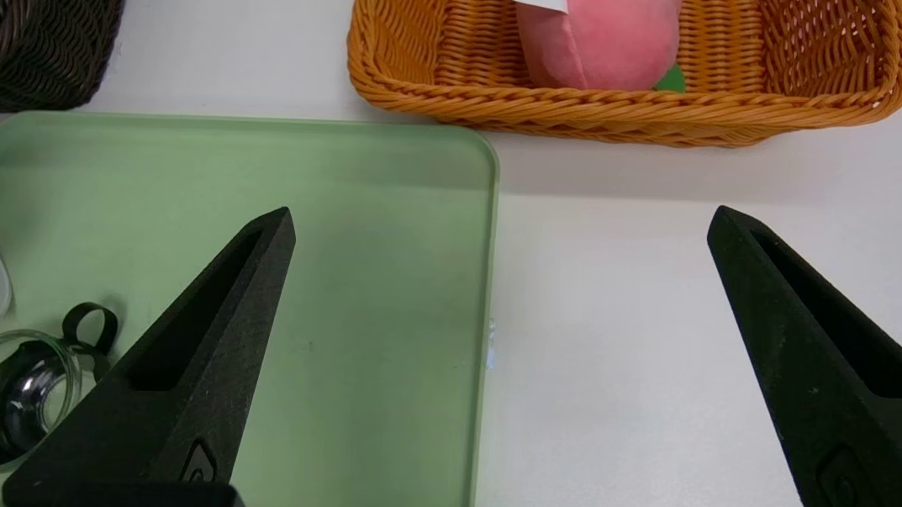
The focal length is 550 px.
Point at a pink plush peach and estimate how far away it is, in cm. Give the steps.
Pixel: (600, 17)
Endpoints: (517, 16), (678, 16)
Apparent size = 678 - 517 = 161 px
Actual size ≈ 8.8 cm
Distance = focal length · actual size / apparent size = 550 · 8.8 / 161 = 30.1 cm
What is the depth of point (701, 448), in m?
0.30
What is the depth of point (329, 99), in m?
0.40
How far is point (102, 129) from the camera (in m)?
0.41
